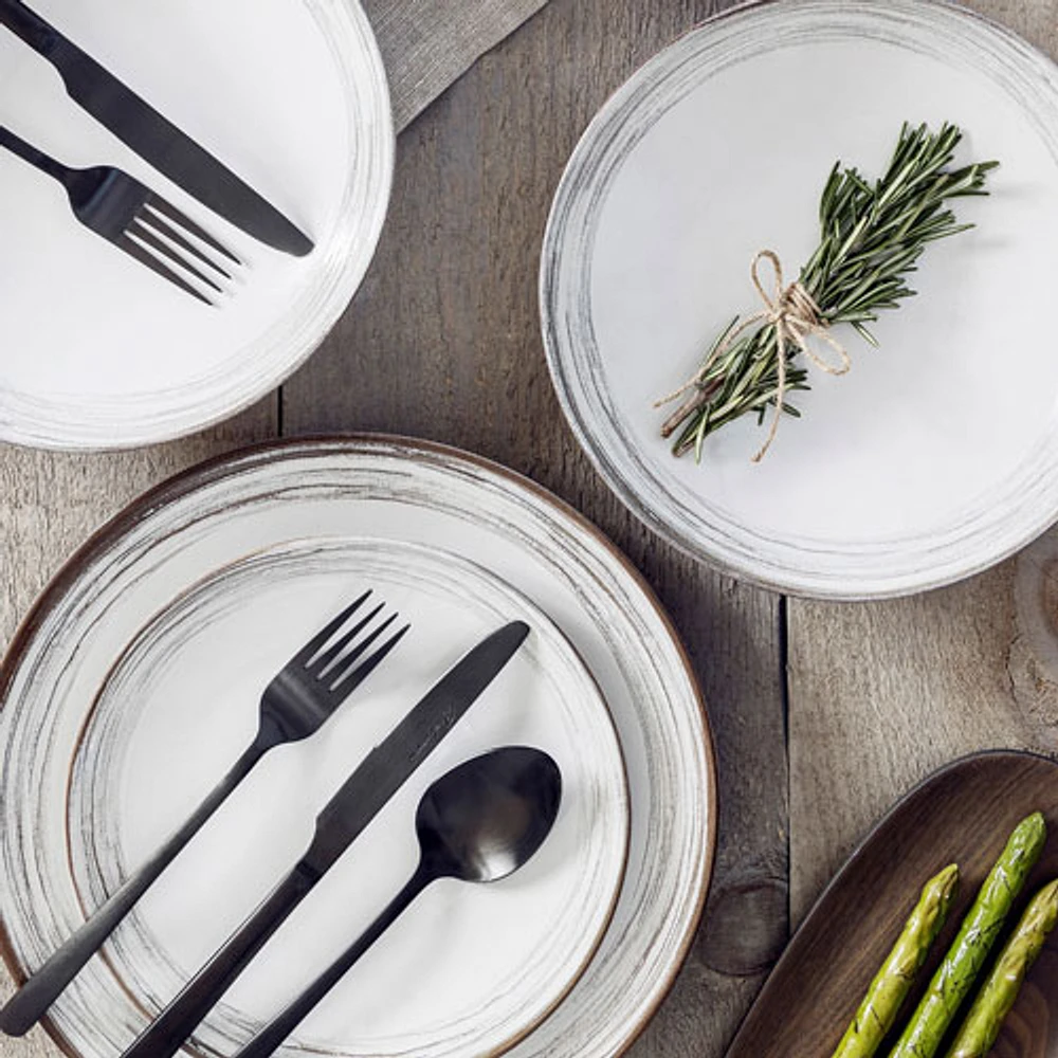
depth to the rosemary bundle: 79.9 cm.
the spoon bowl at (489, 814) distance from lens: 80.1 cm.
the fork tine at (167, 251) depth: 79.1 cm.
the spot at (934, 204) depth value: 79.7 cm.
